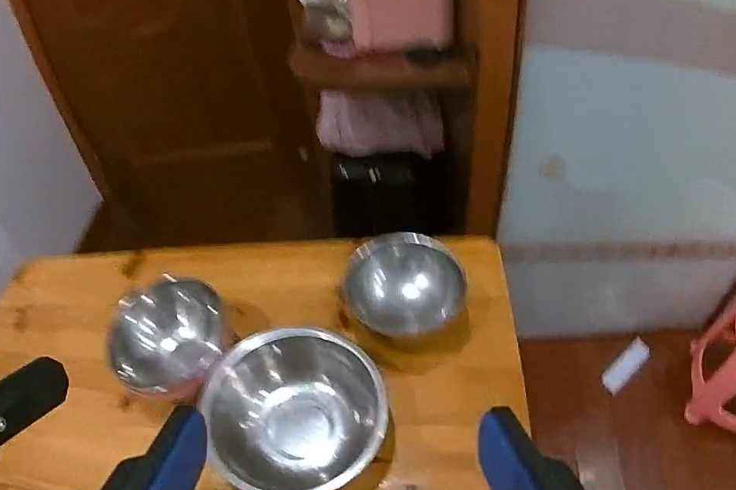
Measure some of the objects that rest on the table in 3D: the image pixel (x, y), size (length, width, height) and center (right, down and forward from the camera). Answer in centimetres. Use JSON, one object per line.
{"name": "stainless steel bowl", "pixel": [165, 337], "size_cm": [12.1, 11.1, 6.6], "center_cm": [-18.3, 9.6, 41.4]}
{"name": "stainless steel bowl", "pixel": [406, 285], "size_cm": [10.9, 9.1, 5.5], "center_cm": [3.3, 4.8, 44.5]}

